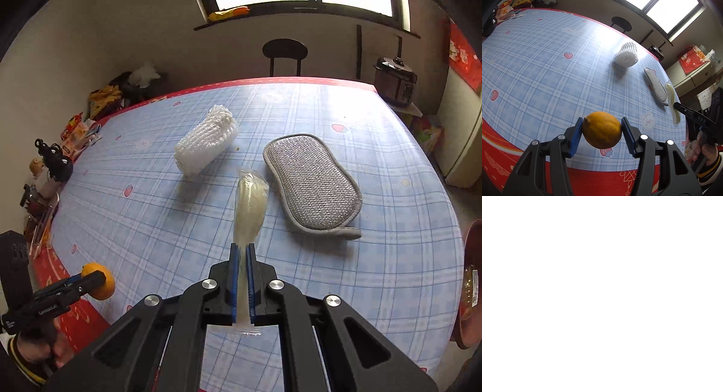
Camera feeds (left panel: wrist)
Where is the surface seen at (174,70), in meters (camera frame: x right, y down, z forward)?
(-0.491, -0.969, 1.068)

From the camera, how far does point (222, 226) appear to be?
229mm

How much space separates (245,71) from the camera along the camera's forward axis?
1.059m

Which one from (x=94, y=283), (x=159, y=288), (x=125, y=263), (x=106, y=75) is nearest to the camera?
(x=94, y=283)

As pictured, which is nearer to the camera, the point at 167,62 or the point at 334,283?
the point at 334,283

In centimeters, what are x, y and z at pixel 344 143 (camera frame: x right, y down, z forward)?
(16.4, -8.9, 24.7)

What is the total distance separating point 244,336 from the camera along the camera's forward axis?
0.499ft

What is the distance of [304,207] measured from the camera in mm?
194

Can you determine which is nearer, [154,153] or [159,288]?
[159,288]

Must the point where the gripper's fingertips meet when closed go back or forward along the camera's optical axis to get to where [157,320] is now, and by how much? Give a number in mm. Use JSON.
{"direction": "back", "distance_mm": 75}

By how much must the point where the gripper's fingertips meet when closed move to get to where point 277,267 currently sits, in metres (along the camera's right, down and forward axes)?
(0.039, 0.034, 0.056)

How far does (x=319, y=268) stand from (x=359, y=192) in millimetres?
95

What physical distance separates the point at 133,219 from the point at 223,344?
236 millimetres

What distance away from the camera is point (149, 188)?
0.305m

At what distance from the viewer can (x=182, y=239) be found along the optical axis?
0.232m

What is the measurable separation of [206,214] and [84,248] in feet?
0.958

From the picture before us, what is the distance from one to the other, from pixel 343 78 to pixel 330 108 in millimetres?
1097

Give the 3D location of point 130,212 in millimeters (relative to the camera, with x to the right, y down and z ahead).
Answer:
(-193, 20, 287)

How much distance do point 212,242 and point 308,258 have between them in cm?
11.4

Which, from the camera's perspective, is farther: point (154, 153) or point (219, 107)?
point (154, 153)

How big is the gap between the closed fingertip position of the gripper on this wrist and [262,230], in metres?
0.086

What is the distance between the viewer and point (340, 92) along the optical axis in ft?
1.065

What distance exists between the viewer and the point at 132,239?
0.838 feet

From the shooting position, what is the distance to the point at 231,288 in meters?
0.077

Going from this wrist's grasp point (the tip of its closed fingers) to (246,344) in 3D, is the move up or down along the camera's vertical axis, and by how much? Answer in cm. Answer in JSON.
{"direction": "down", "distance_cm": 10.9}

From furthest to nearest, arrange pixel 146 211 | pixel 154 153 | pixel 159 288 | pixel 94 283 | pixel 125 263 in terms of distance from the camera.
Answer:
pixel 154 153, pixel 146 211, pixel 125 263, pixel 159 288, pixel 94 283

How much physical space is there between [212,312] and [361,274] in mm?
168
